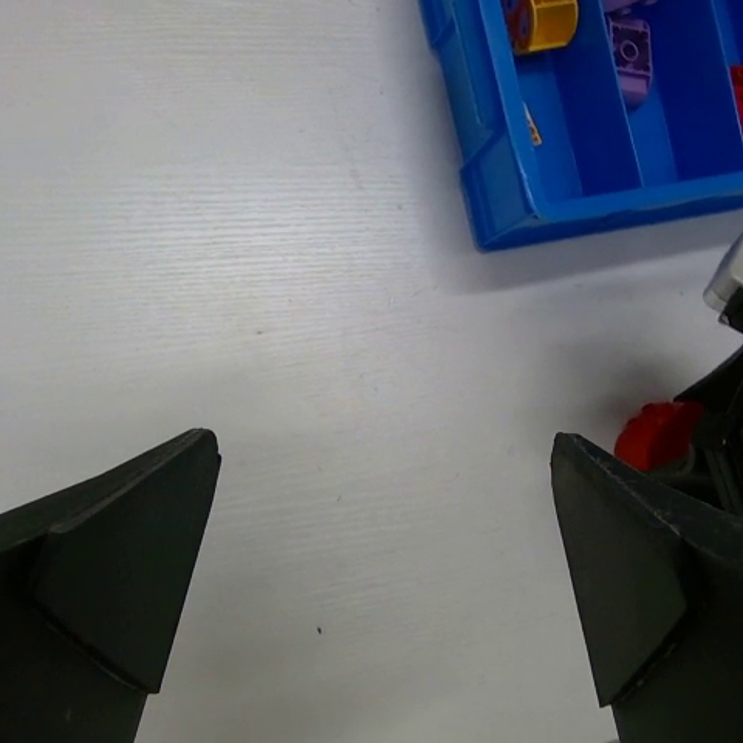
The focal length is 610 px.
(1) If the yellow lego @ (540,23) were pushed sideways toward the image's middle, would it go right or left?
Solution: Left
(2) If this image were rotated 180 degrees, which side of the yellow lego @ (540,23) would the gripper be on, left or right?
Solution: Right
